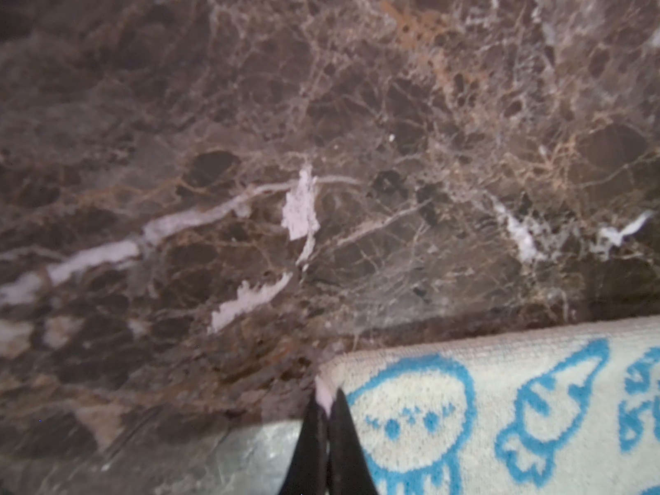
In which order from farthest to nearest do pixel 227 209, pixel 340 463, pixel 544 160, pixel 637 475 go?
pixel 637 475 > pixel 544 160 > pixel 227 209 > pixel 340 463

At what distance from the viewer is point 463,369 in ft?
0.342

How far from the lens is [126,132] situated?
76mm

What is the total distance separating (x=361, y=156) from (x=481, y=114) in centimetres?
4.6

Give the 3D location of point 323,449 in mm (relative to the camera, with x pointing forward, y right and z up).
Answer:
(69, -2, -47)

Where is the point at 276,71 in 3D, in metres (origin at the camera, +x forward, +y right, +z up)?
(0.082, -0.016, 0.049)

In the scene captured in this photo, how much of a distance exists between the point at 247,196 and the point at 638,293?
0.167m

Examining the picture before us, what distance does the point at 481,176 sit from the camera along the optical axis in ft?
0.330

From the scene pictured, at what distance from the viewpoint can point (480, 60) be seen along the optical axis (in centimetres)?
9.5

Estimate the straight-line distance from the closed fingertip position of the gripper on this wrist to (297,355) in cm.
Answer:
1.9

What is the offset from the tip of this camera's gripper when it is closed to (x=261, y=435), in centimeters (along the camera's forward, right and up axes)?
(0.1, -2.1, -1.0)

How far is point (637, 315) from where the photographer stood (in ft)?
0.408

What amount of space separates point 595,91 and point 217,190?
0.462 ft

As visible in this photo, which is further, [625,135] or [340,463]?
[625,135]

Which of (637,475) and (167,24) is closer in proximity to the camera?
(167,24)

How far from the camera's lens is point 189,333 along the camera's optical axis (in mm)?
86

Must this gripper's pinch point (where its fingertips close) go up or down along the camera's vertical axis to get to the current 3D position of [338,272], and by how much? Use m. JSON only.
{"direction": "up", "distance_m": 0.043}

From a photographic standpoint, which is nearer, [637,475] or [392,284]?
[392,284]

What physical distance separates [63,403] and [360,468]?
8.8cm

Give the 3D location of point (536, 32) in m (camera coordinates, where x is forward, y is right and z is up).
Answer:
(0.098, 0.072, 0.070)

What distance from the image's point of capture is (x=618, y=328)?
0.391 feet

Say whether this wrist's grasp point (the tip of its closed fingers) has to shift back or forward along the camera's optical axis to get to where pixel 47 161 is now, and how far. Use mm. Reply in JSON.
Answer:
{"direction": "back", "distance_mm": 21}

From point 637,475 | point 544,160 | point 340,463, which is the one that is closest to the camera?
point 340,463

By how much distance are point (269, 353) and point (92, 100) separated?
0.085 meters

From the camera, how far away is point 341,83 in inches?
3.41

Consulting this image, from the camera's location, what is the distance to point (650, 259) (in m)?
0.122

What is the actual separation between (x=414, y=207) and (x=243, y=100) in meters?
0.063
